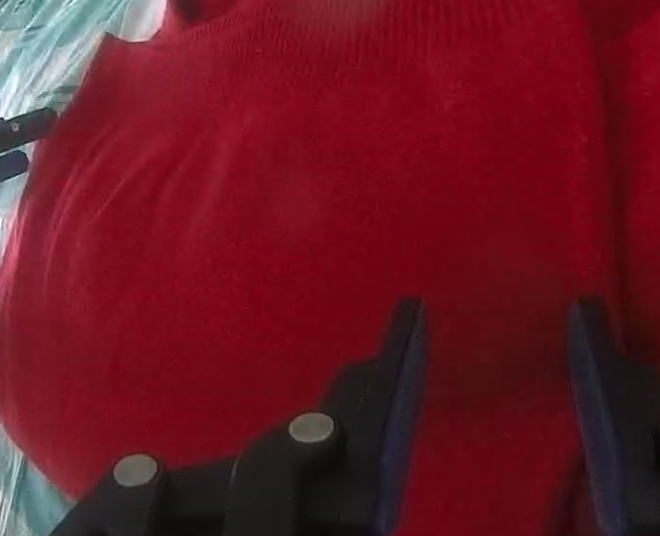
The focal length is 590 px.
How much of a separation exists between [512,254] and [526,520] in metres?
0.06

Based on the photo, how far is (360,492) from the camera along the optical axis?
76 mm

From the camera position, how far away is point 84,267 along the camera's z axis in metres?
0.24

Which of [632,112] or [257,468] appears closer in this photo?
[257,468]

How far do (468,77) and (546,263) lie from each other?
57mm

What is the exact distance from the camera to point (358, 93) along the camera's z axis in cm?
17.1

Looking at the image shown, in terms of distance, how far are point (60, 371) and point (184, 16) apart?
182 mm

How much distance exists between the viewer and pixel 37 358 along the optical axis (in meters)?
0.25

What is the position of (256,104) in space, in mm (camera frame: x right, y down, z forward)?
(-28, -56, 205)

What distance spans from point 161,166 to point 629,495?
21.1cm

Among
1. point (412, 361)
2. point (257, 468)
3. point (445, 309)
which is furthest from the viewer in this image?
point (445, 309)

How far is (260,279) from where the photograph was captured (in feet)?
0.55

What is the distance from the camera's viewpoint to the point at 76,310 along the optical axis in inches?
9.29

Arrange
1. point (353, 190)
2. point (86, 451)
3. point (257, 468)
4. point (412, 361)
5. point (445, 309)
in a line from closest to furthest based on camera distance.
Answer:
point (257, 468) < point (412, 361) < point (445, 309) < point (353, 190) < point (86, 451)

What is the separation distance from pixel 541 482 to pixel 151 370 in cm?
13.2

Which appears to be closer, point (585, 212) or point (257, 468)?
point (257, 468)

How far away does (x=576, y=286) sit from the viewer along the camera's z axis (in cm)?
11.1

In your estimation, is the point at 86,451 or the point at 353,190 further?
the point at 86,451

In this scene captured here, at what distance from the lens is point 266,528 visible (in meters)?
0.07

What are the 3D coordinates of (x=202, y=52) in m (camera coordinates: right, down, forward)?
(-0.061, -0.093, 0.253)

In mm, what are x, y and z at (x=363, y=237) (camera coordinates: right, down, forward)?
(8, -8, 150)

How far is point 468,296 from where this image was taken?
127 millimetres
